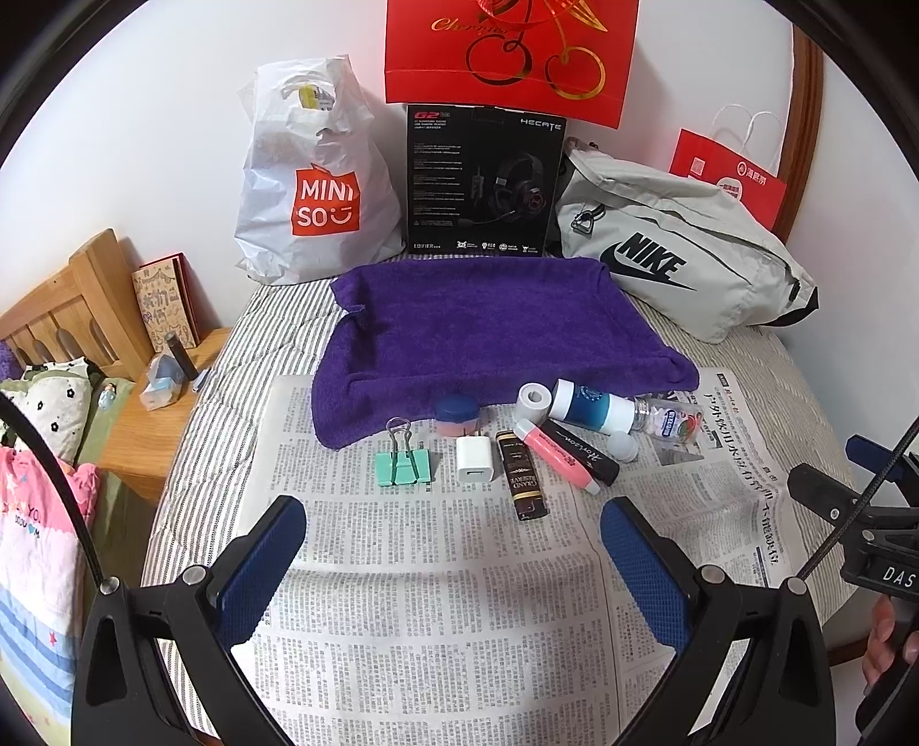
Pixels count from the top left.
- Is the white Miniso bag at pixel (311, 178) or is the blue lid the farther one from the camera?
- That's the white Miniso bag.
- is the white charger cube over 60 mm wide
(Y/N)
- N.
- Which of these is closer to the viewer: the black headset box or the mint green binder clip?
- The closer one is the mint green binder clip.
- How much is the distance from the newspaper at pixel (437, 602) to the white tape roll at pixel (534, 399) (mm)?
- About 184 mm apart.
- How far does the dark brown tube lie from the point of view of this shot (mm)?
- Roughly 263 mm.
